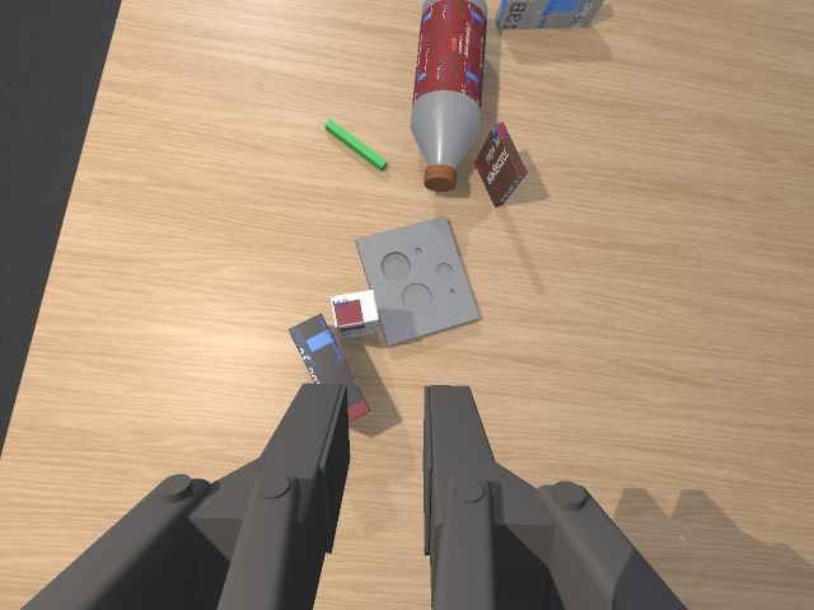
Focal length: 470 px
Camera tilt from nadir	12°
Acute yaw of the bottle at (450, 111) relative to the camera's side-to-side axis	85°
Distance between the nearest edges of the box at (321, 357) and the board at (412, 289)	1.6 inches
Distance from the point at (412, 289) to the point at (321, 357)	4.7 inches
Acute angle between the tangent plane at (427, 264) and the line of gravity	90°
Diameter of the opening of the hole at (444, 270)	0.6 inches
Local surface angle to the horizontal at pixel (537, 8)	90°
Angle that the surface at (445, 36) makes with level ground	19°
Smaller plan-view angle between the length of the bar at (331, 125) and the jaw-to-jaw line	36°
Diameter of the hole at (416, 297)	1.1 inches
